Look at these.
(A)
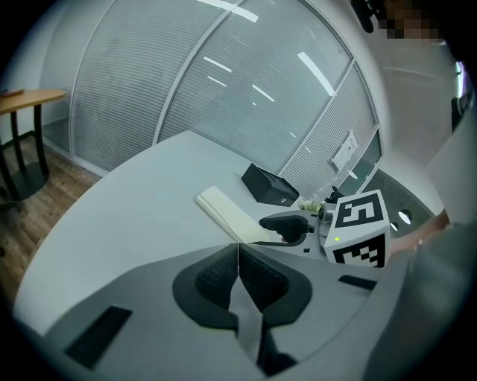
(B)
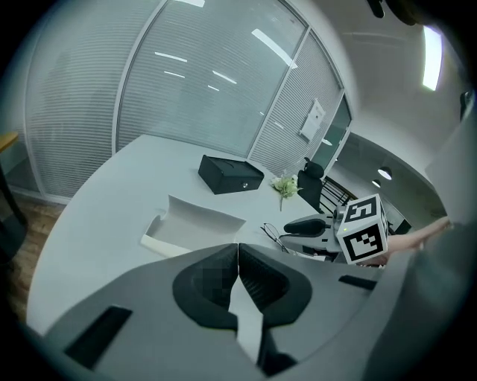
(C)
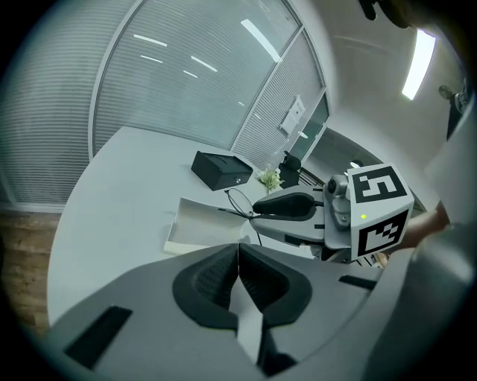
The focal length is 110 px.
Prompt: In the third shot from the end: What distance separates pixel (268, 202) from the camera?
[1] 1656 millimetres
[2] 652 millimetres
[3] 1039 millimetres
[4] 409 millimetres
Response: [4]

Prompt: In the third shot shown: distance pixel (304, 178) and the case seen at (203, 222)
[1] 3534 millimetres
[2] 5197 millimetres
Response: [1]

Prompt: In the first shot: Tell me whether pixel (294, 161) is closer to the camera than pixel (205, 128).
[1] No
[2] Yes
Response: [1]

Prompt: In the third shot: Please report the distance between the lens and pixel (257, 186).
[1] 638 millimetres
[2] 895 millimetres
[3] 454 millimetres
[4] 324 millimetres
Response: [1]

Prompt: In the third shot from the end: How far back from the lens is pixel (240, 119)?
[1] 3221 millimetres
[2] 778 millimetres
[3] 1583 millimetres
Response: [2]

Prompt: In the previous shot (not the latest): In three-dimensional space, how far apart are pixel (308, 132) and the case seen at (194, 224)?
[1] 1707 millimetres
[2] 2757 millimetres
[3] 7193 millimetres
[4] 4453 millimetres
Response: [1]

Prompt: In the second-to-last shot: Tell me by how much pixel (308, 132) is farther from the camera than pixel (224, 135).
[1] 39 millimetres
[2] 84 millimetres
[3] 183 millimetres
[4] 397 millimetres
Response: [4]

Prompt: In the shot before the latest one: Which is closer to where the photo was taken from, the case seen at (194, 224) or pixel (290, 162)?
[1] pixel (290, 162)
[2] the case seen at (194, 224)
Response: [2]

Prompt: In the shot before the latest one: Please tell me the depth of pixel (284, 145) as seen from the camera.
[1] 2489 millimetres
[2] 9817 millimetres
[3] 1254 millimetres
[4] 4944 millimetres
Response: [3]

